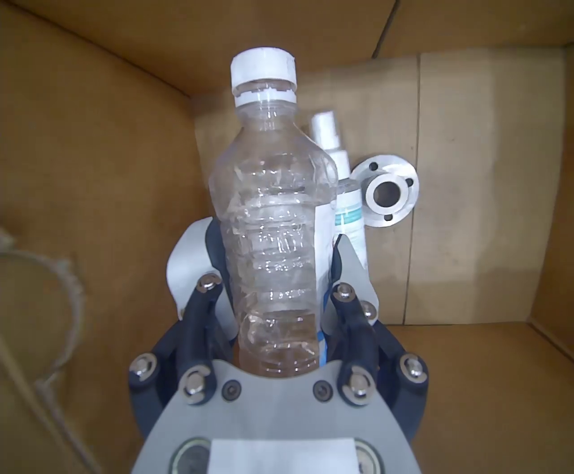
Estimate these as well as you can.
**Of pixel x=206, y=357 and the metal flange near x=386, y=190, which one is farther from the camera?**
the metal flange near x=386, y=190

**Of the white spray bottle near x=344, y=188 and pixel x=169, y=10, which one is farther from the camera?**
the white spray bottle near x=344, y=188

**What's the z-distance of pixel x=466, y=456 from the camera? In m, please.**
0.089 meters

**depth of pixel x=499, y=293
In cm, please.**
17.5 centimeters

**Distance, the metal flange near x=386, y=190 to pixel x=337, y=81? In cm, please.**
9.0 centimeters

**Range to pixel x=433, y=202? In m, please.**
0.168 meters

